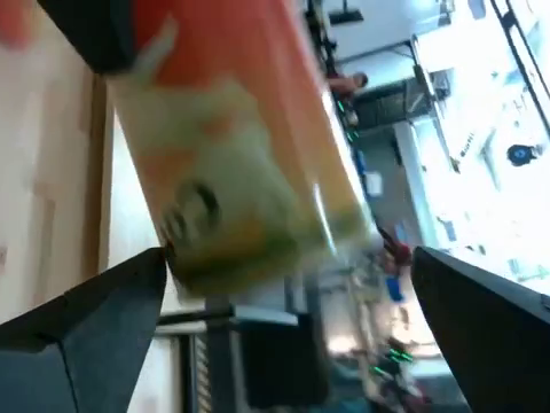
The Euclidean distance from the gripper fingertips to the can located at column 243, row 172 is 3.3 cm.
